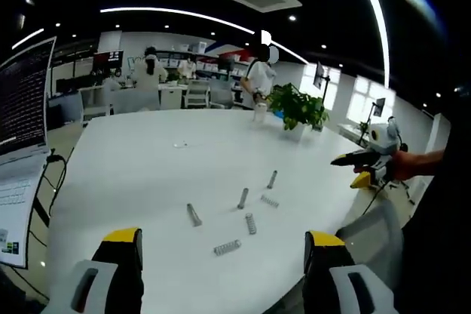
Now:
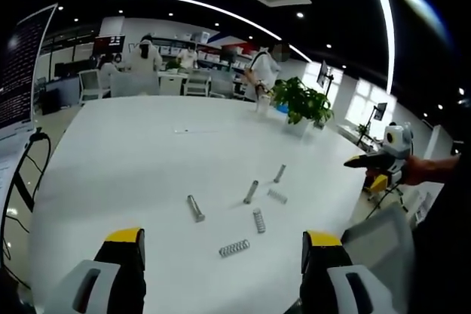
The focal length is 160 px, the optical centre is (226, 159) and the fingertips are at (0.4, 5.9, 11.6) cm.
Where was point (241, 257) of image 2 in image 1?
[233, 255]
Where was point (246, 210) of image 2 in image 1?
[239, 214]
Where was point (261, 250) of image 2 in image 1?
[252, 249]
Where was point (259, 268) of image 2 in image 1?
[251, 265]
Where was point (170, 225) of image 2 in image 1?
[171, 230]
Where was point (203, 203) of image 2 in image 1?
[200, 210]
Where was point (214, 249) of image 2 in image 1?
[209, 249]
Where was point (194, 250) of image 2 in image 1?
[192, 250]
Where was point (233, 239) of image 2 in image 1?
[227, 240]
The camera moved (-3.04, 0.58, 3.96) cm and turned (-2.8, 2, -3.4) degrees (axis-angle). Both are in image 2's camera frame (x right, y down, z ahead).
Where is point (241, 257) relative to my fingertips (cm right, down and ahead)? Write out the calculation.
Match in image 1: (233, 255)
Lens distortion: too large to triangulate
Depth ≈ 22.4 cm
Right of the camera ≈ 2.5 cm
Down from the camera ≈ 16.0 cm
Offset = (right, down, depth) - fingertips = (2.5, 16.0, 22.4) - (0.4, 5.9, 11.6) = (2.1, 10.1, 10.8) cm
Is that point where the fingertips would close? no
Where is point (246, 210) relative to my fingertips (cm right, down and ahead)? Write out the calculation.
Match in image 1: (239, 214)
Lens distortion: small
Without the rotation = (239, 214) rotated by (2.8, -2, 3.4) degrees = (230, 206)
Disparity in x = 230 - 246 = -16 px
Pixels from centre = 230 - 226 = 4 px
Depth = (focal length · move right - pixels from centre · move ahead) / disparity = (160 · (-3.04) - 4 · 3.96) / (-16) = (-486.4 - 15.84) / (-16) = -502.24 / (-16) = 31.4 cm
Right of the camera ≈ 4.0 cm
Down from the camera ≈ 10.4 cm
Offset = (right, down, depth) - fingertips = (4.0, 10.4, 31.4) - (0.4, 5.9, 11.6) = (3.6, 4.5, 19.8) cm
Is that point where the fingertips would close? no
